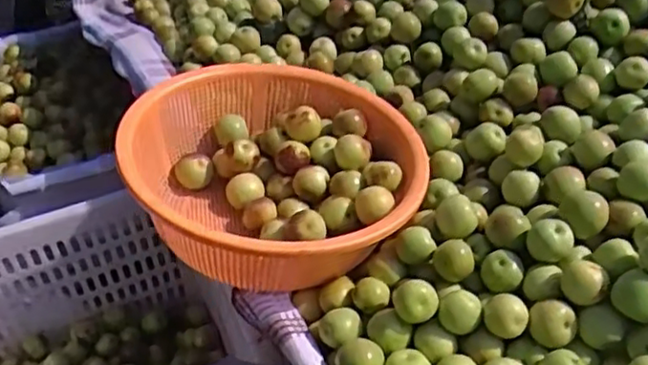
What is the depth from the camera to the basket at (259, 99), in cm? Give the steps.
Edge pixels: (119, 175), (429, 175)
True span across the view ≈ 28.6 cm
Apparent span = 429 - 119 = 310 px
Focal length ≈ 670 px
Depth = focal length · true span / apparent span = 670 · 28.6 / 310 = 61.8 cm
